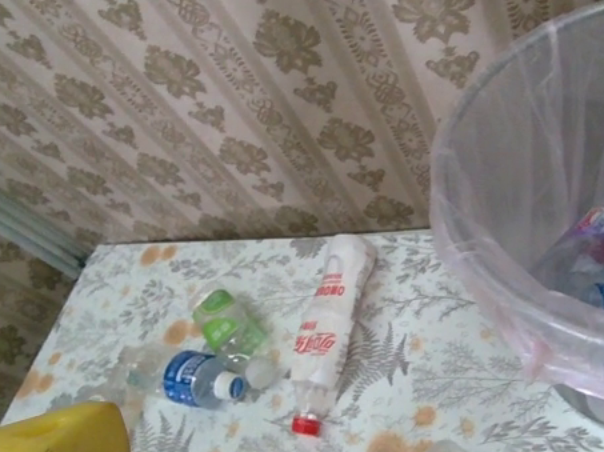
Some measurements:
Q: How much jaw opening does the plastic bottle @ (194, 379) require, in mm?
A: 60 millimeters
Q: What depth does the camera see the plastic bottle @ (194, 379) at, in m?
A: 0.604 meters
